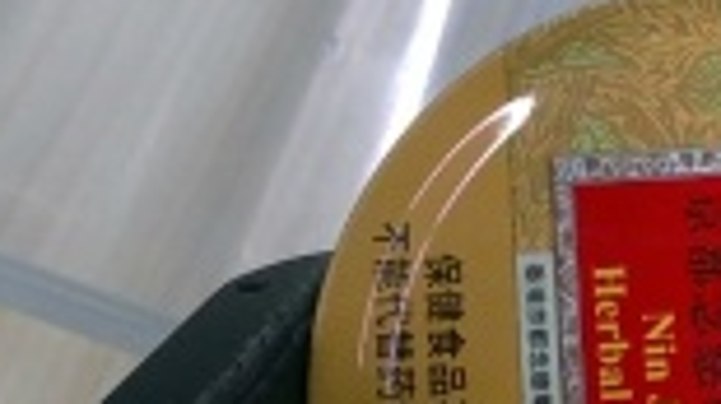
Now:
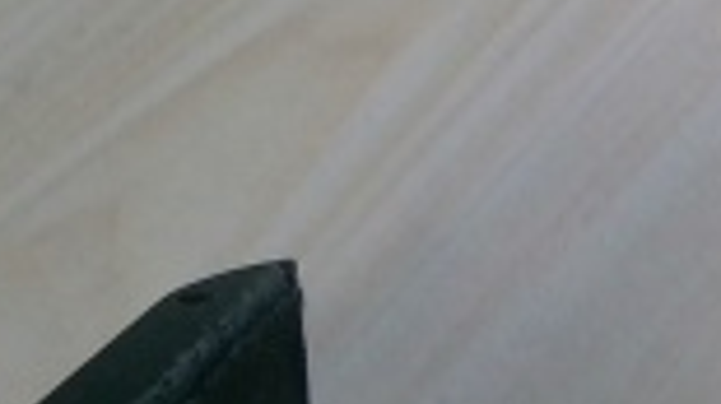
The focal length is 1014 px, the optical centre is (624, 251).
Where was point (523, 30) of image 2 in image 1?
out of view
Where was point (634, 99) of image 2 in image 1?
out of view
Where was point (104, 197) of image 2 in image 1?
out of view
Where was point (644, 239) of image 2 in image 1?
out of view
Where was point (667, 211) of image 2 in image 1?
out of view
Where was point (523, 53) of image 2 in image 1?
out of view
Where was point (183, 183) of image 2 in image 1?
out of view
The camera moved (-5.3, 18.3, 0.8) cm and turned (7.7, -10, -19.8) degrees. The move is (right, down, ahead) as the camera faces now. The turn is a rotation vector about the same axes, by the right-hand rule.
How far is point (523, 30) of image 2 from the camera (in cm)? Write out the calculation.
Same point in image 1: out of view, so can't triangulate
Depth by eye ~ 17.6 cm
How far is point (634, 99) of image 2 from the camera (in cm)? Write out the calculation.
Same point in image 1: out of view, so can't triangulate
Depth by eye ~ 16.8 cm
